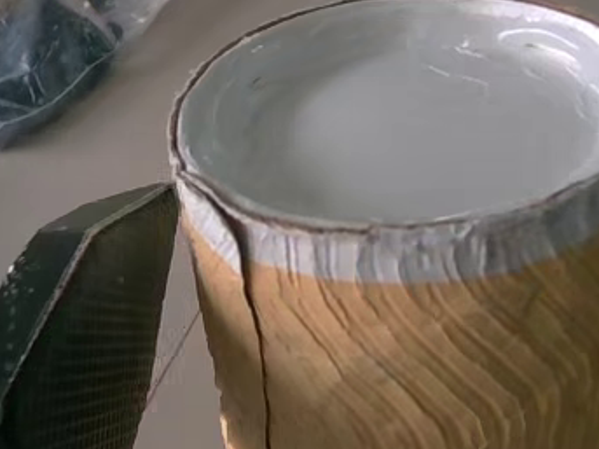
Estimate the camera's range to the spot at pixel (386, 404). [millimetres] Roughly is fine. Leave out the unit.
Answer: 69
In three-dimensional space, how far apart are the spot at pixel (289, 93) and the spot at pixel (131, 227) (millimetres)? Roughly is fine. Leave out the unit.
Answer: 26
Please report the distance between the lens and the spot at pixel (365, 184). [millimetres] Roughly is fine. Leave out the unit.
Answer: 70
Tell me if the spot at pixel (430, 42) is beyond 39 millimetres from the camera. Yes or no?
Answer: yes
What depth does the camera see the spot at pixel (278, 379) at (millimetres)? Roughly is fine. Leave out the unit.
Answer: 73
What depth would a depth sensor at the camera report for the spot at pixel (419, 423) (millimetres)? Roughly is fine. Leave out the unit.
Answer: 69
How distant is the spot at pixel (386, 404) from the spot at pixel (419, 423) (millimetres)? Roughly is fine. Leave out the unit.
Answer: 4
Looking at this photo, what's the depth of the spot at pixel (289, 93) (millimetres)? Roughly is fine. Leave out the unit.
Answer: 88
